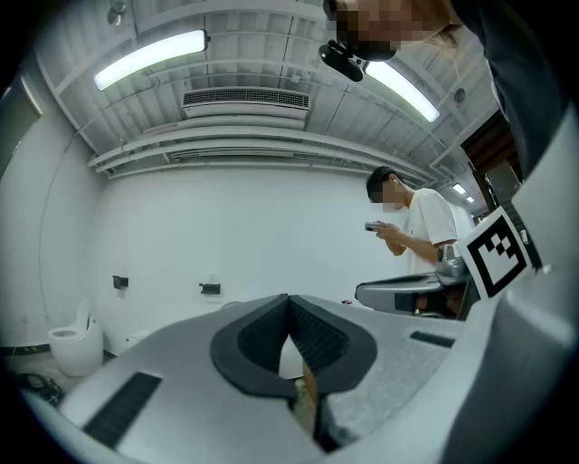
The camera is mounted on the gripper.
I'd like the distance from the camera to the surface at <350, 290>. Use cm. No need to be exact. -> About 137 cm
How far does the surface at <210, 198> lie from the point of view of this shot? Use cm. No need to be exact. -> About 145 cm
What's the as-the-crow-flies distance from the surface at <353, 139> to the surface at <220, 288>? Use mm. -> About 2646 mm
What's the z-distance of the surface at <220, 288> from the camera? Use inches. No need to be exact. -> About 45 in
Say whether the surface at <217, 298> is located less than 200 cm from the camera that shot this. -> Yes
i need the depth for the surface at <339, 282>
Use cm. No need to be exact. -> About 139 cm
